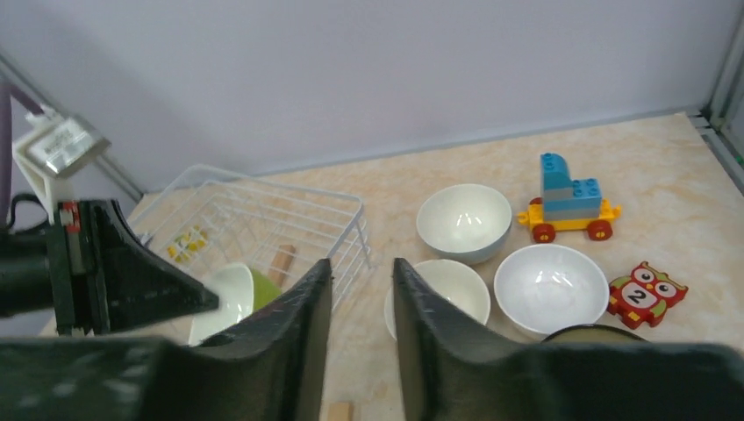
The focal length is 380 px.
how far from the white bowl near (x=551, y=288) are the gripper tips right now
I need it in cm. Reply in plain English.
The distance from the fingertips to the white bowl near (x=551, y=288) is 36.8 cm.
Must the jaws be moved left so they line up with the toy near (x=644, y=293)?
nope
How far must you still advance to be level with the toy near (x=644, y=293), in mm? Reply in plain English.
Measured along the approach axis, the fingertips are short of the toy near (x=644, y=293) by 110 mm.
